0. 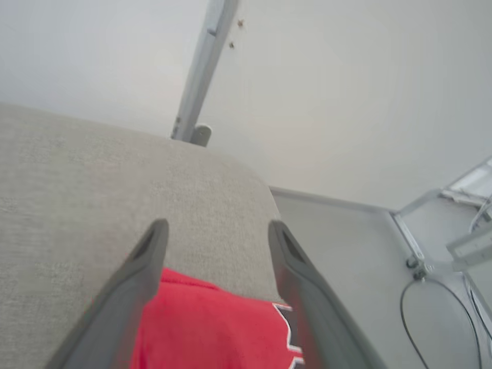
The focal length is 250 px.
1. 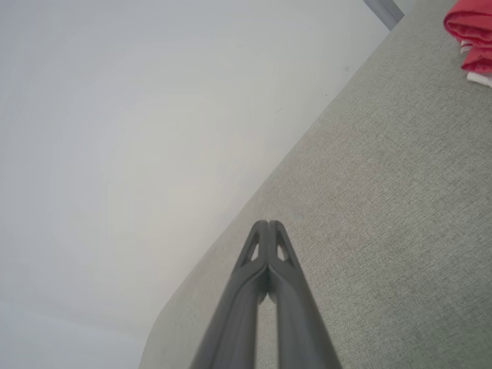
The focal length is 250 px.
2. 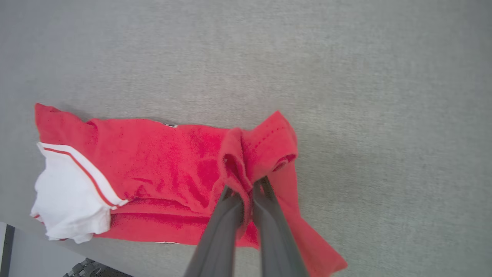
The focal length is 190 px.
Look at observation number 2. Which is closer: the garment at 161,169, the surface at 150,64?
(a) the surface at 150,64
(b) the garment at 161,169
b
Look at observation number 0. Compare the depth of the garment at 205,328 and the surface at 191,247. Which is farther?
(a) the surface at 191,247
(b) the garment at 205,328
a
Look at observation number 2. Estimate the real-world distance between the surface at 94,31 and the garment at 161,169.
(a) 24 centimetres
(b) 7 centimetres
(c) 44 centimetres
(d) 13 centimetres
a
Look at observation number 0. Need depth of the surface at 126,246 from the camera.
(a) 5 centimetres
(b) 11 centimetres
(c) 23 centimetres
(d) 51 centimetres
c
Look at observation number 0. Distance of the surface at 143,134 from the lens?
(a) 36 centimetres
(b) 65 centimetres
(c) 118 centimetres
a
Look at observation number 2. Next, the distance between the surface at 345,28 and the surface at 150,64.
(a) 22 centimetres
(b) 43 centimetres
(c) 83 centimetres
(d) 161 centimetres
a
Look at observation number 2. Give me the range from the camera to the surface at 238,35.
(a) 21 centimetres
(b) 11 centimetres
a
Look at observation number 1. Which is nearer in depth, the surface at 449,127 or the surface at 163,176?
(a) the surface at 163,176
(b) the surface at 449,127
b
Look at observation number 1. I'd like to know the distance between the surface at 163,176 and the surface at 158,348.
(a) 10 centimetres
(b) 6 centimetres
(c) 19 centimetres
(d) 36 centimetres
d
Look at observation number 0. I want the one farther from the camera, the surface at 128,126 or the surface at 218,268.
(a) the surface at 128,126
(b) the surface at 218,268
a
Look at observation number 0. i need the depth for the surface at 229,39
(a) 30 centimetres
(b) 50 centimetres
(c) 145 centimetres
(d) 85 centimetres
b
